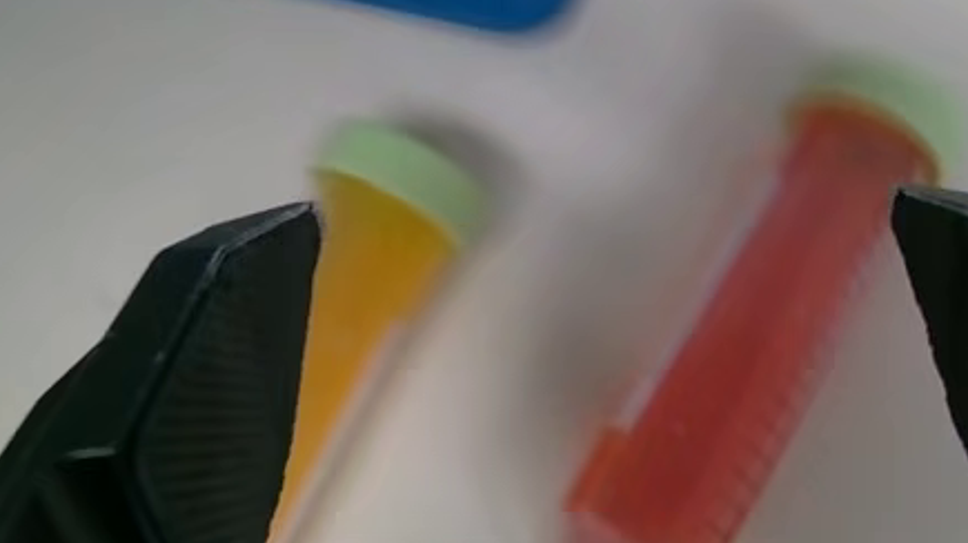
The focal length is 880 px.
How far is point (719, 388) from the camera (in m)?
0.150
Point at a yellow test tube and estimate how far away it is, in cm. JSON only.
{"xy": [403, 208], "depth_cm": 16.6}
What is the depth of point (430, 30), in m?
0.212
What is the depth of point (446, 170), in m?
0.172
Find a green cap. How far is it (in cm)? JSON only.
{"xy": [368, 152], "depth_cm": 17.1}
